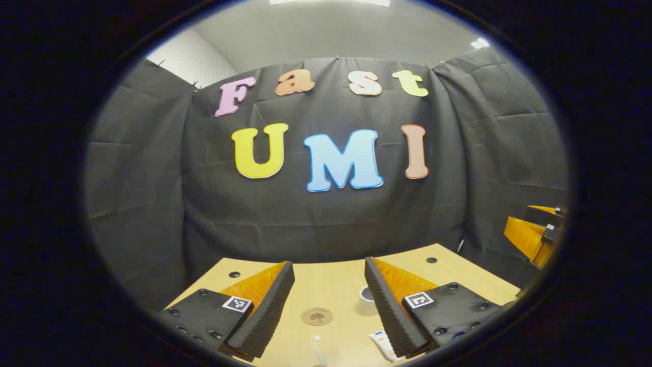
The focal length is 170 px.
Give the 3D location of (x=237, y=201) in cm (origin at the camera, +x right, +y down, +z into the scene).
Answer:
(-50.4, 10.2, 81.6)

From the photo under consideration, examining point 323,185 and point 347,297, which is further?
point 323,185

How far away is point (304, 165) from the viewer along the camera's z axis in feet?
2.785

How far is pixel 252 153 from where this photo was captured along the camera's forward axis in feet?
2.793

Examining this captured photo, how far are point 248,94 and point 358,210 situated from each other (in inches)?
44.96

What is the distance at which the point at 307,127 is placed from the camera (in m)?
0.869

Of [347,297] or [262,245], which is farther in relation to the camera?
[262,245]

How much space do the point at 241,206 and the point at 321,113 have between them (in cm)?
76.7

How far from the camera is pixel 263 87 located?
2.886 ft

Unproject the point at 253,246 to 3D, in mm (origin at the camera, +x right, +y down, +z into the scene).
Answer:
(-415, 399, 800)

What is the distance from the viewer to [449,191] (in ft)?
2.730

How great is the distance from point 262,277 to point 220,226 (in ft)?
3.037

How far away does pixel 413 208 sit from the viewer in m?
0.852

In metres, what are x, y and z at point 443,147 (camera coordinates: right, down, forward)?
(0.774, -0.282, 0.826)

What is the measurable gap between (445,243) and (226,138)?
5.539 feet

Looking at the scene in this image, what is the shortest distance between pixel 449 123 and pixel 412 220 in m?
0.821

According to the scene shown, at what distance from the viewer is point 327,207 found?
2.748 ft

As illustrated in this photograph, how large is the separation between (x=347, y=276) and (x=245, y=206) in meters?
0.666

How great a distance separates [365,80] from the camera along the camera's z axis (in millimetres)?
880

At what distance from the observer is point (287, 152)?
84.9cm
